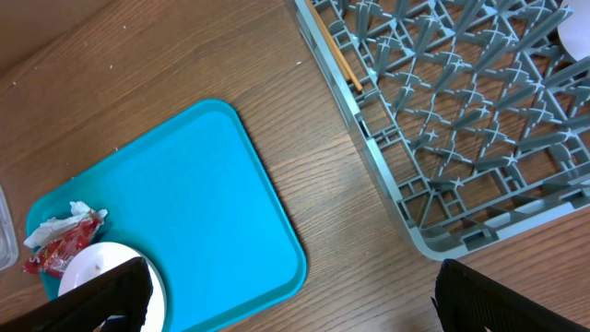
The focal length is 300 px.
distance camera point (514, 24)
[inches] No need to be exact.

14 inches.

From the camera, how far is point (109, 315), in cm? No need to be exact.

I'd say 8 centimetres.

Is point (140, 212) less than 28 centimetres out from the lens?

No.

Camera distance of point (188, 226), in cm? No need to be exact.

45 centimetres, roughly.

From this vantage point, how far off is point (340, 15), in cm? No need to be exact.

40 centimetres from the camera.

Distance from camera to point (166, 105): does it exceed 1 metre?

No.

